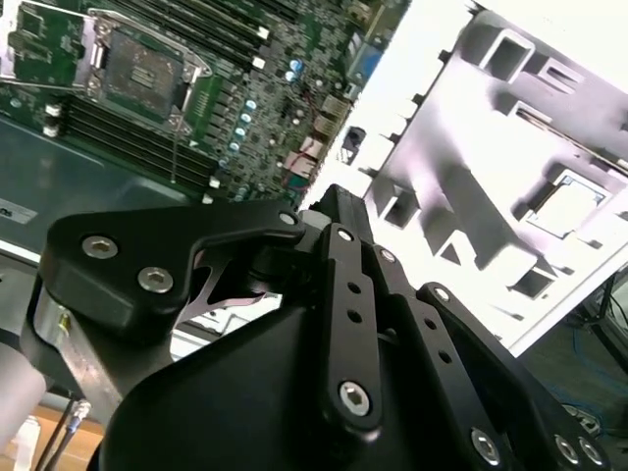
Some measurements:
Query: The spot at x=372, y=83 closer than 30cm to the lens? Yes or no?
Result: yes
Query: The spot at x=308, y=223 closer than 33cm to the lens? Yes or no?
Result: yes
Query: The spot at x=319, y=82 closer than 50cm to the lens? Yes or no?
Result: yes
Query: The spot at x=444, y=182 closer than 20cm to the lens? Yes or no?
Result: no
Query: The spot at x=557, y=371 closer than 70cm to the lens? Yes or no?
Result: no
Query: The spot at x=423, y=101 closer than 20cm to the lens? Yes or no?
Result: no
